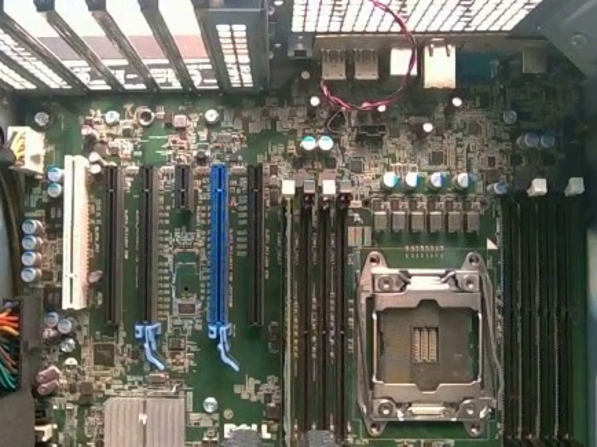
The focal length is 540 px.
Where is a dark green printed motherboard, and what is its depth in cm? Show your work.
Pixel: (271, 238)
Edges: (47, 309), (582, 299)
Size in the image = sqrt((582 - 47)^2 + (309 - 299)^2) = 535 px
Real size: about 30.6 cm
Distance = focal length * real size / size in the image = 540 * 30.6 / 535 = 30.9 cm
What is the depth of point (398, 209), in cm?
30.9
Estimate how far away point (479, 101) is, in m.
0.311
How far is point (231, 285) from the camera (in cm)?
31.1
